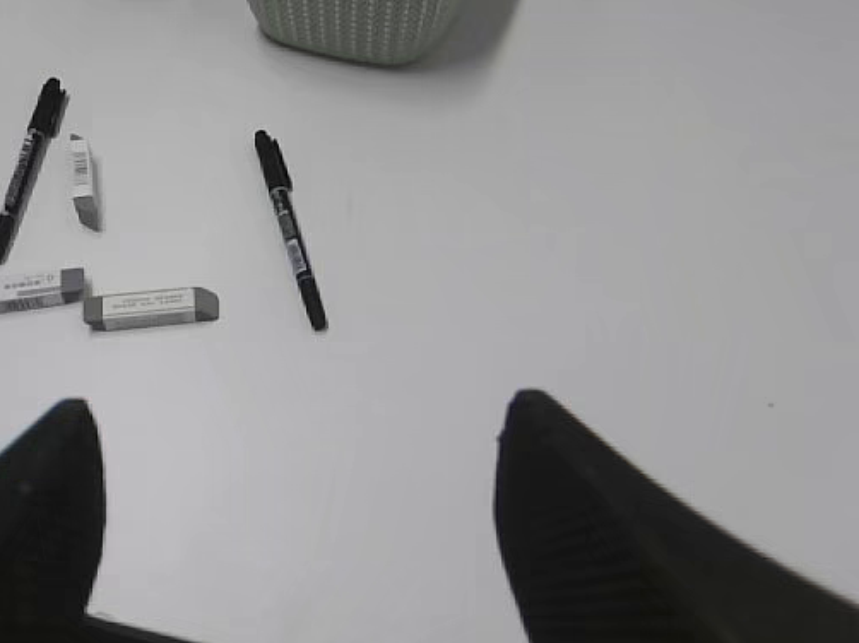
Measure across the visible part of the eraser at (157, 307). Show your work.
Real span ≈ 6.4 cm
Opposite edges: (84, 315), (218, 302)
Span in the image = √((218 − 84)² + (315 − 302)²) = 135 px
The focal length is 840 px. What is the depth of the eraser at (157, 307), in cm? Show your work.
Distance from the camera = focal length × real span ÷ span in the image = 840 × 6.4 ÷ 135 = 39.8 cm
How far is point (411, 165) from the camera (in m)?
0.478
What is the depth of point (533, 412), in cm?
11.0
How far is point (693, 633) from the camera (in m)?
0.068
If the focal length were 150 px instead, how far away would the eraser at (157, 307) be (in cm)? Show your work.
Distance from the camera = focal length × real span ÷ span in the image = 150 × 6.4 ÷ 135 = 7.1 cm
